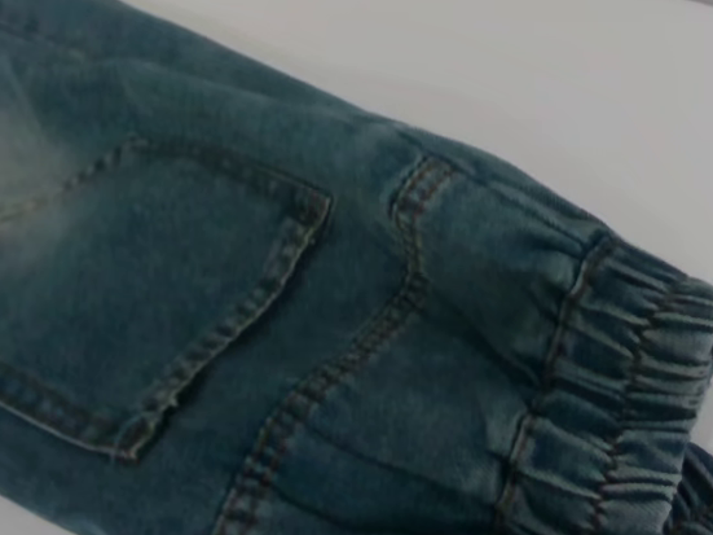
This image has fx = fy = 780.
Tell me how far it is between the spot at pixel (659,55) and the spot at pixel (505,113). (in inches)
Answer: 2.8
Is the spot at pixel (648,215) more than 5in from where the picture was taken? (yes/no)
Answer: yes
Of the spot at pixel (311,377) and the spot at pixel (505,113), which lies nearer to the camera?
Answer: spot at pixel (311,377)
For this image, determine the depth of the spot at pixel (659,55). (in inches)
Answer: 12.8
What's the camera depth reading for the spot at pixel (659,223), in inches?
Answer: 11.3
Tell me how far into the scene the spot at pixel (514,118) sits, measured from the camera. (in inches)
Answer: 12.5
